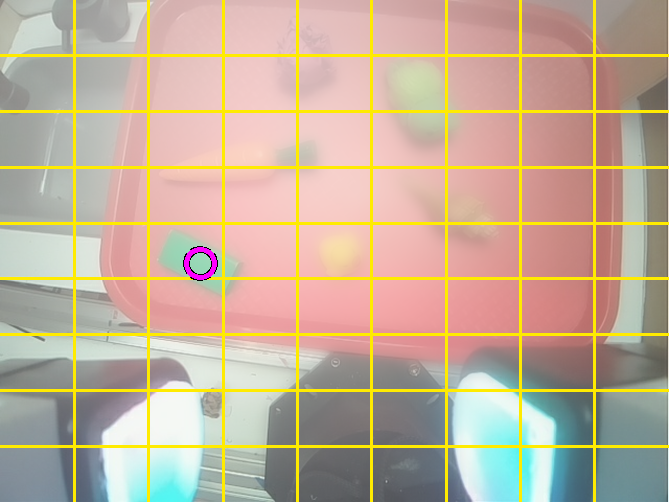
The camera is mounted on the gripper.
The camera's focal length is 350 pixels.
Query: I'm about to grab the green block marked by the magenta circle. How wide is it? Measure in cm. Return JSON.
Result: {"estimate_cm": 3.1}
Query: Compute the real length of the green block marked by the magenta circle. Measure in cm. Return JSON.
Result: {"estimate_cm": 6.3}
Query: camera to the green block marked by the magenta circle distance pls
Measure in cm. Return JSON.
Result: {"estimate_cm": 27.0}
